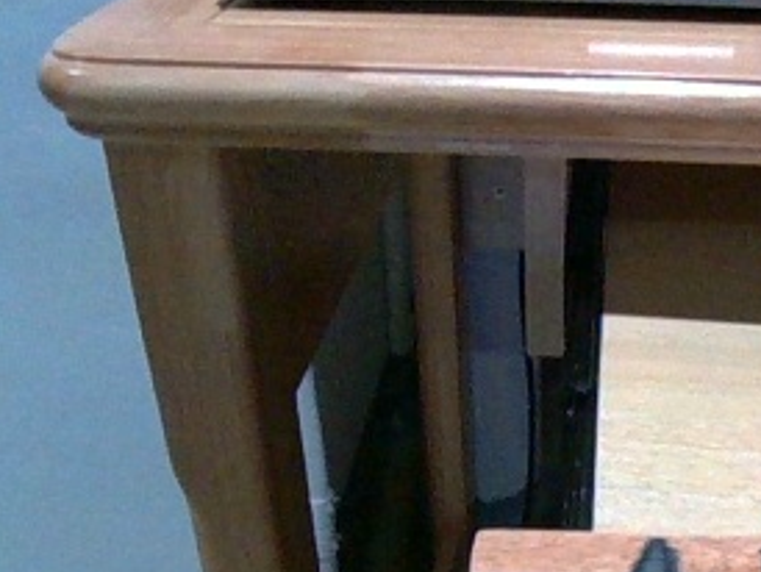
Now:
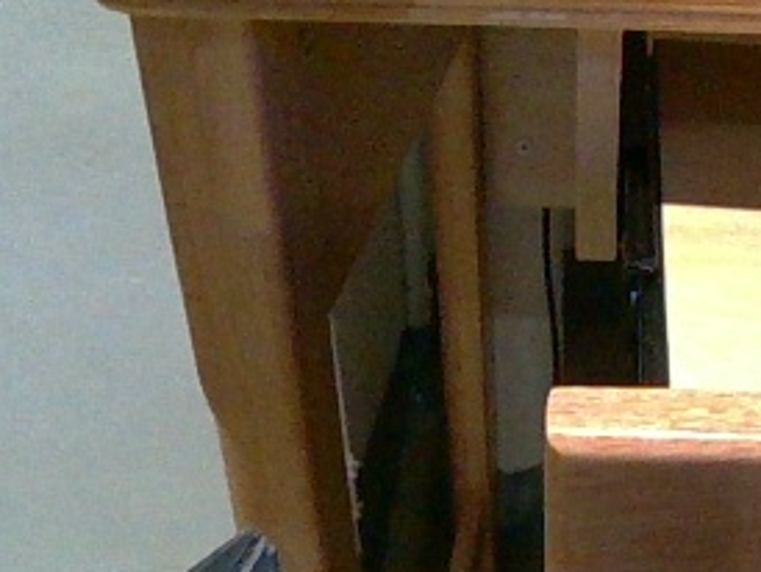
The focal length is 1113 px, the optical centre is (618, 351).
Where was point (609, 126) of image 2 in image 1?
[555, 239]
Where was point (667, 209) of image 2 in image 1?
[608, 320]
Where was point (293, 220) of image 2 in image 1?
[259, 318]
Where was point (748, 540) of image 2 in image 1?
out of view
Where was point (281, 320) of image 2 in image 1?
[248, 410]
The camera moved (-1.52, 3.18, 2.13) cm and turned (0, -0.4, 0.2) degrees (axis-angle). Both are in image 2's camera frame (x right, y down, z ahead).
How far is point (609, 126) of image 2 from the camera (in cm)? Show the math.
Same point in image 1: (555, 239)
Lens distortion: small
Without the rotation = (555, 239) rotated by (0, 0.4, -0.2) degrees = (562, 239)
Disparity in y = 239 - 126 = 113 px
Pixels from centre = 239 - 351 = -112 px
Depth = (focal length * move down - pixels from centre * move ahead) / disparity = (1113 * 3.18 - (-112) * 2.13) / 113 = (3539.34 - (-238.56)) / 113 = 3777.9 / 113 = 33.4 cm
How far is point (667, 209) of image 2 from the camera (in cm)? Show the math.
Same point in image 1: (608, 320)
Lens distortion: small
Without the rotation = (608, 320) rotated by (0, 0.4, -0.2) degrees = (616, 320)
Disparity in y = 320 - 209 = 111 px
Pixels from centre = 320 - 351 = -31 px
Depth = (focal length * move down - pixels from centre * move ahead) / disparity = (1113 * 3.18 - (-31) * 2.13) / 111 = (3539.34 - (-66.03)) / 111 = 3605.37 / 111 = 32.5 cm
